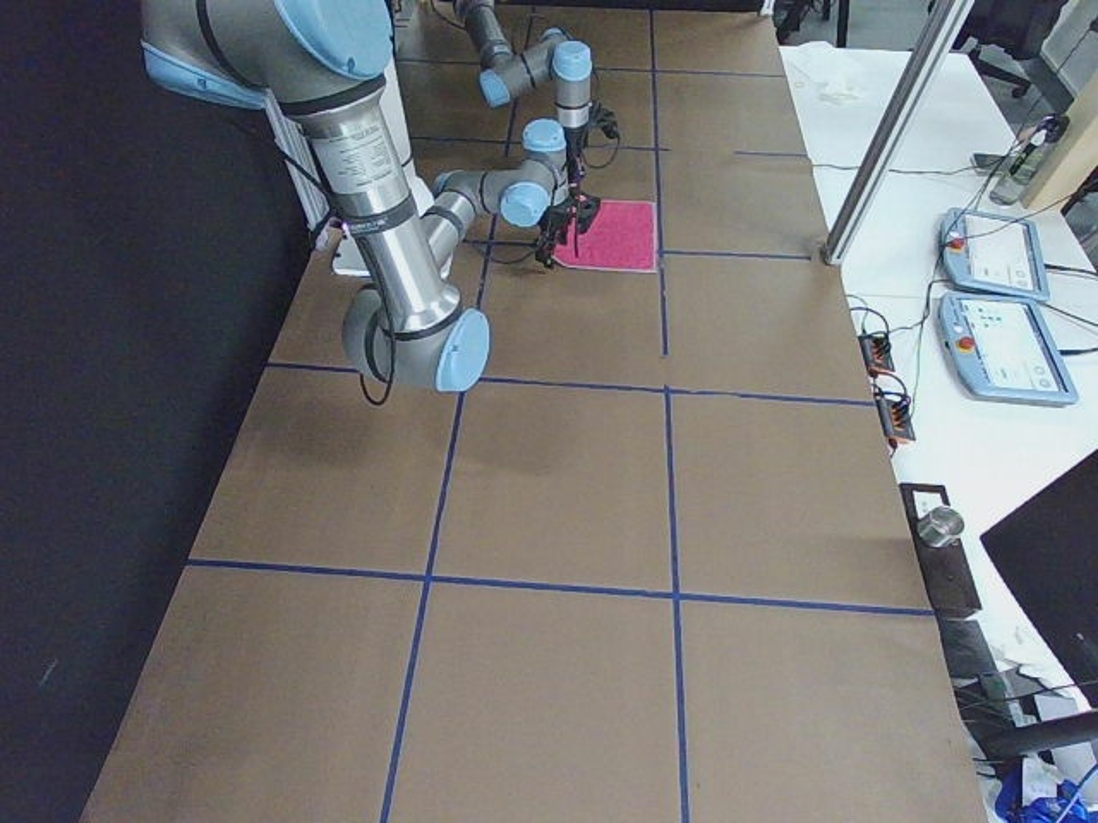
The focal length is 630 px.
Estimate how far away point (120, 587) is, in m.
1.020
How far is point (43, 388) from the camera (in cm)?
80.8
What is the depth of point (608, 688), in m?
0.929
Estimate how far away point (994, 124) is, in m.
1.951
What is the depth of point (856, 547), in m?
1.056
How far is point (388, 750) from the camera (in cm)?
88.7
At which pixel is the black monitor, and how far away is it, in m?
(1045, 549), 0.885 m
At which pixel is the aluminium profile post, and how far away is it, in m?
(929, 64), 1.054 m
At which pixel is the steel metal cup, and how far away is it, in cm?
(942, 527), 109.3 cm
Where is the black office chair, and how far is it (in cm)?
(1016, 30), 297.8 cm
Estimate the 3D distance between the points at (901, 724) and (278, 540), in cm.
99.3
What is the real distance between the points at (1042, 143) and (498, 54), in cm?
135.9
